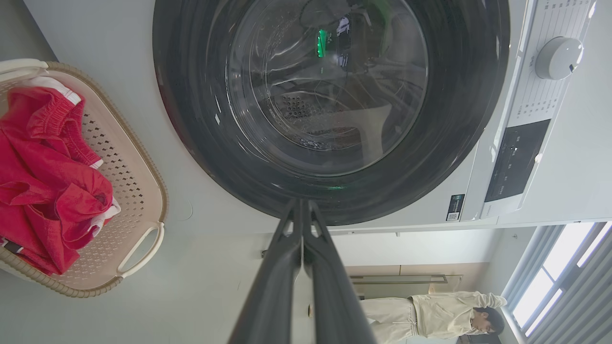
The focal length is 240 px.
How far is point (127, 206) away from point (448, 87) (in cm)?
51.5

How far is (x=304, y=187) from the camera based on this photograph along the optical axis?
1.331 feet

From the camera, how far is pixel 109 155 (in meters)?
0.362

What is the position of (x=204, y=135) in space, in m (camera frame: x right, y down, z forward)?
(-0.154, -0.055, 0.354)

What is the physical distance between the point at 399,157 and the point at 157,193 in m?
0.395

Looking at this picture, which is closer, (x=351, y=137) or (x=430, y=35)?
(x=430, y=35)

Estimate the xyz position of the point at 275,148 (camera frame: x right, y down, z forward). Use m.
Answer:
(-0.053, -0.040, 0.410)

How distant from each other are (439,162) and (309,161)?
0.673ft

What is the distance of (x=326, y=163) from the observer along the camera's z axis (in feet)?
1.352

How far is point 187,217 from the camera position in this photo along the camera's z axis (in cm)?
50.9

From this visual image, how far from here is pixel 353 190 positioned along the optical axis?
0.394 m

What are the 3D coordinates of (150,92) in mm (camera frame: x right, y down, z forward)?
(-238, -122, 350)

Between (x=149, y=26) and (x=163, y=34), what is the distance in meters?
0.050

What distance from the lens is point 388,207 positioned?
0.367 metres

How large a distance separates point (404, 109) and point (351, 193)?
0.513 feet

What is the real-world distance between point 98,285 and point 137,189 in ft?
0.485

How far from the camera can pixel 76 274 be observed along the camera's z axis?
298 millimetres

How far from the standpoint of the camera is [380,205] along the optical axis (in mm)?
369

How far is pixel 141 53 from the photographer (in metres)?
0.320

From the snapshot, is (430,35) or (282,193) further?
(282,193)
